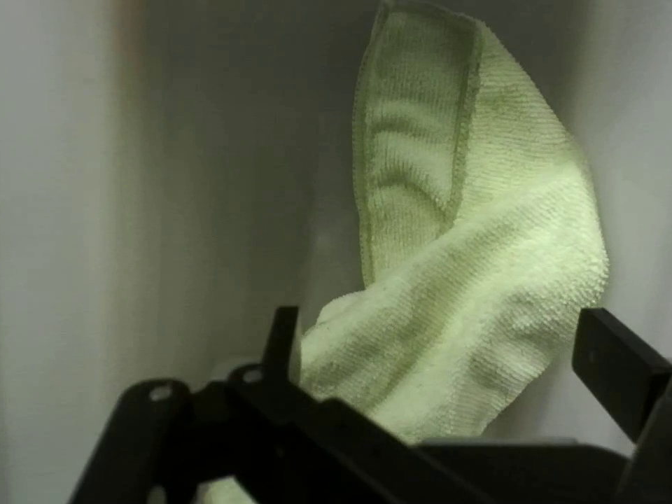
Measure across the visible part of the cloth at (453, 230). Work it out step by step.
Physical size ≈ 11.0 cm
Edges: (357, 210), (607, 264)
Size in the image = √((607 - 357)² + (264 - 210)²) = 256 px
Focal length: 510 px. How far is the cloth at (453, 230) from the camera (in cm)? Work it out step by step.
Distance = focal length · physical size / size in the image = 510 · 11.0 / 256 = 21.9 cm
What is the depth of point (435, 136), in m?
0.234
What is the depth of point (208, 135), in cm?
25.2
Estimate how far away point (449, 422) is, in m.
0.216
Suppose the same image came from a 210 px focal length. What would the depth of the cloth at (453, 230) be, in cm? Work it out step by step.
Distance = focal length · physical size / size in the image = 210 · 11.0 / 256 = 9.0 cm
